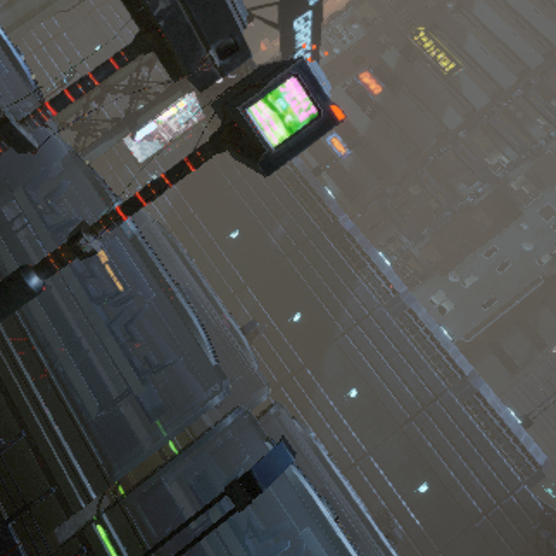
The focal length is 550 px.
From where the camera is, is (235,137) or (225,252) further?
(225,252)

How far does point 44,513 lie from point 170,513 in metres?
3.28

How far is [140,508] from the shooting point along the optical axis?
14223 mm

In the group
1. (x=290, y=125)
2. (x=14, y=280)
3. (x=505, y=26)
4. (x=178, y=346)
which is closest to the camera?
(x=290, y=125)

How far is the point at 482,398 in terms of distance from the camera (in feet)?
117

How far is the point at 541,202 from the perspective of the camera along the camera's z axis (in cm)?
4874

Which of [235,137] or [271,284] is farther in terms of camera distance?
[271,284]

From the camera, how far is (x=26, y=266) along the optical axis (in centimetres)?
878

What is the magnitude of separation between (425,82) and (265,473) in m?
44.9

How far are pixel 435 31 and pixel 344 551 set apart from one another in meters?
46.4

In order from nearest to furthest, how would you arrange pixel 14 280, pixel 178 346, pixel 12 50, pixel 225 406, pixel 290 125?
pixel 290 125 → pixel 14 280 → pixel 12 50 → pixel 178 346 → pixel 225 406

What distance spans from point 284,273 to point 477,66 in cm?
2715

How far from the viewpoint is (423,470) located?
1389 inches

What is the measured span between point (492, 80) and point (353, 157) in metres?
14.0

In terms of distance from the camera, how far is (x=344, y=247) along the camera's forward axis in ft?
121

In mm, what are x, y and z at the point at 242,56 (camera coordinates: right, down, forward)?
(-677, -4232, 9883)

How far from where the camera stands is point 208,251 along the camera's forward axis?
36.6 metres

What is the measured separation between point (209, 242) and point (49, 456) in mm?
25513

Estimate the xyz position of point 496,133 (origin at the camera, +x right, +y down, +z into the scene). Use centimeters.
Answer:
(1931, -1316, 4938)

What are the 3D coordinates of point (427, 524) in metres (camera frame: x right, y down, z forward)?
(8.12, 13.22, 35.04)

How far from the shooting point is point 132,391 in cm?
1294

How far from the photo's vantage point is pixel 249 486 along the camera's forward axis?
8875mm

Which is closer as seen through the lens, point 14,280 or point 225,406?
point 14,280
